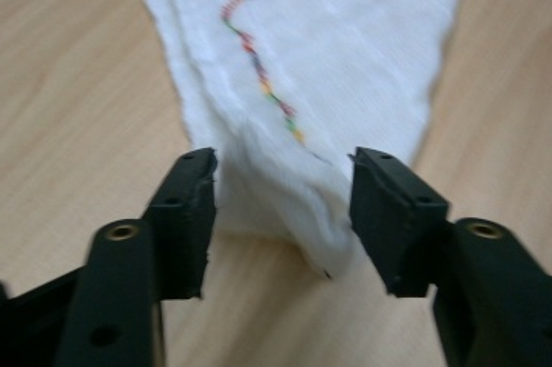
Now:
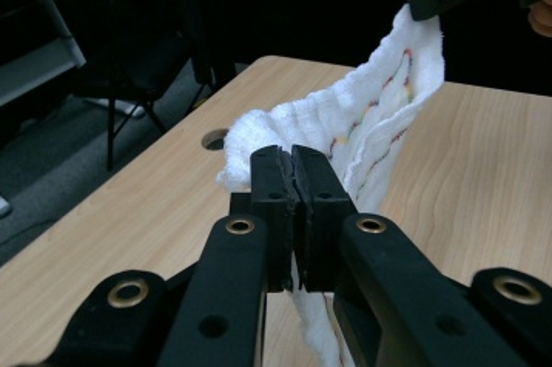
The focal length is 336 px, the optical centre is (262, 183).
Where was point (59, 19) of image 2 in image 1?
out of view
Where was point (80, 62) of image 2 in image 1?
out of view
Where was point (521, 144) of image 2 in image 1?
out of view
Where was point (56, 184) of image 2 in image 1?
out of view
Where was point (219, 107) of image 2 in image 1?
out of view
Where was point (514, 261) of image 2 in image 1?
out of view
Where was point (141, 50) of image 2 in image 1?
out of view
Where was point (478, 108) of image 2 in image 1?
out of view
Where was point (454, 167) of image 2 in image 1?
out of view
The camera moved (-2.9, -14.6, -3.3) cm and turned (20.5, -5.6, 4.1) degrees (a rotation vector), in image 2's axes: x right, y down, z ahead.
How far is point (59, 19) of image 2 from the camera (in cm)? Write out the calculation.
Same point in image 1: out of view, so can't triangulate
Depth by eye ≈ 162.7 cm
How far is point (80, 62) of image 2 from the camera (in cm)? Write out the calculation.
Same point in image 1: out of view, so can't triangulate
Depth by eye ≈ 172.5 cm
